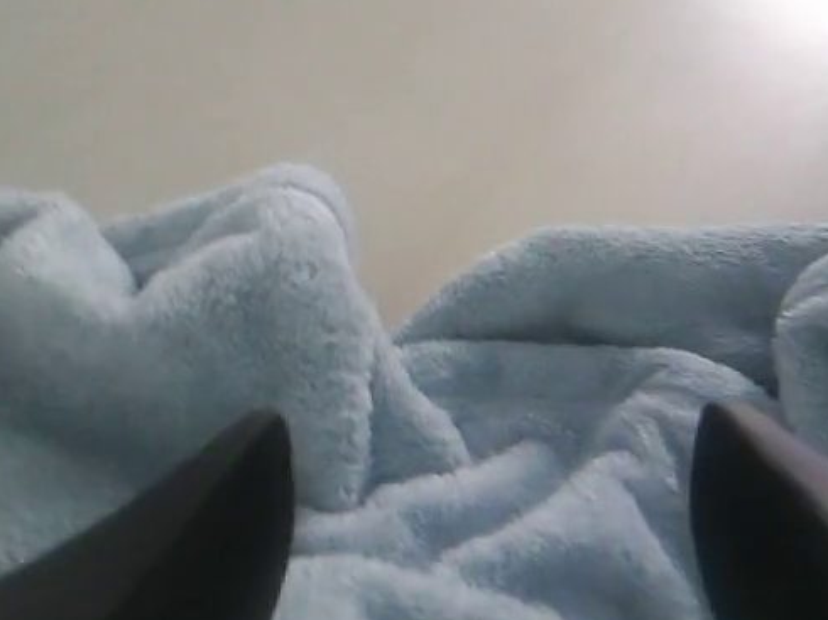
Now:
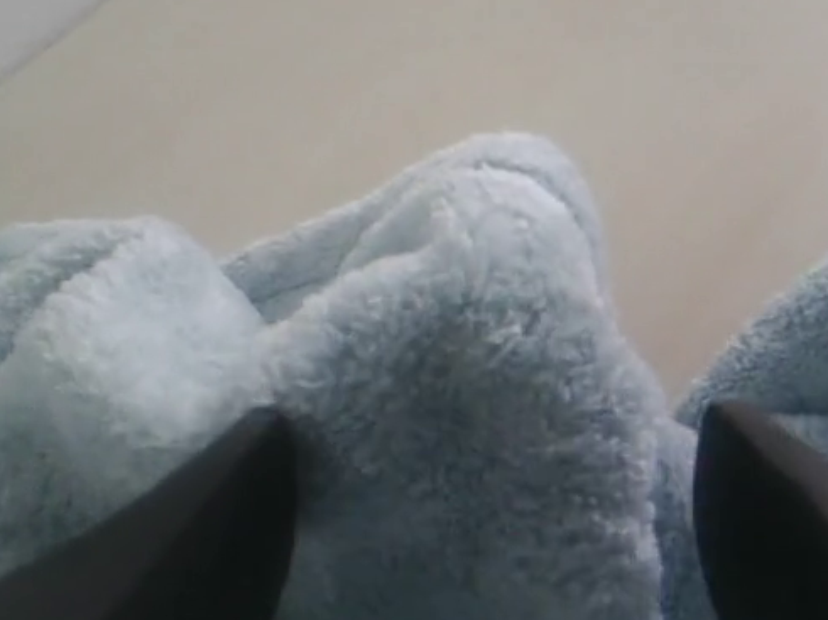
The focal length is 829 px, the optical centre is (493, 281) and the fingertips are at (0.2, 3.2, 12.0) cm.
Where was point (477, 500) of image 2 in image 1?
[278, 369]
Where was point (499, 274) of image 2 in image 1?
[296, 247]
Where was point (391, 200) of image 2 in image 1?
[226, 200]
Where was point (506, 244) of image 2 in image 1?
[300, 232]
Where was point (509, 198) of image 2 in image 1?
[303, 208]
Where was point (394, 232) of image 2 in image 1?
[234, 221]
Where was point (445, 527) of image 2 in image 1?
[258, 384]
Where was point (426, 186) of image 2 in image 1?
[253, 195]
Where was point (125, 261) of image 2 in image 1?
[51, 222]
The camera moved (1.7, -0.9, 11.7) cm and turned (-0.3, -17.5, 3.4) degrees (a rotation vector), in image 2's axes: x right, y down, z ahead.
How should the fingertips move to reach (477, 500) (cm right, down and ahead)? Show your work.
In image 1: (278, 369)
Lens distortion: small
Without the rotation = (278, 369) rotated by (0.3, 17.5, -3.4) degrees = (541, 367)
Parallax in y = 367 − 500 = -133 px
Pixels from centre = 367 − 281 = 86 px
Depth = (focal length × move down − pixels from centre × move ahead) / parallax = (829 × (-0.9) − 86 × 11.7) / (-133) = (-746.1 − 1006.2) / (-133) = -1752.3 / (-133) = 13.2 cm
Right of the camera = (x − centre x) × depth / focal length = (477 − 493) × 13.2 / 829 = -0.3 cm
Down from the camera = (y − centre y) × depth / focal length = (500 − 281) × 13.2 / 829 = 3.5 cm
Offset = (right, down, depth) − fingertips = (-0.3, 3.5, 13.2) − (0.2, 3.2, 12.0) = (-0.5, 0.3, 1.2) cm
Is that point where the fingertips would close? maybe
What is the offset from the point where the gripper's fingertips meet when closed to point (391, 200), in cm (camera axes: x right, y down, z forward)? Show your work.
In image 1: (226, 200)
Lens distortion: small
Without the rotation = (226, 200) rotated by (0.3, 17.5, -3.4) degrees = (484, 208)
Parallax in x = 484 − 391 = 93 px
Pixels from centre = 484 − 493 = -9 px
Depth = (focal length × move right − pixels from centre × move ahead) / parallax = (829 × 1.7 − (-9) × 11.7) / 93 = (1409.3 − (-105.3)) / 93 = 1514.6 / 93 = 16.3 cm
Right of the camera = (x − centre x) × depth / focal length = (391 − 493) × 16.3 / 829 = -2.0 cm
Down from the camera = (y − centre y) × depth / focal length = (200 − 281) × 16.3 / 829 = -1.6 cm
Offset = (right, down, depth) − fingertips = (-2.0, -1.6, 16.3) − (0.2, 3.2, 12.0) = (-2.2, -4.8, 4.3) cm
Is that point where the fingertips would close? no
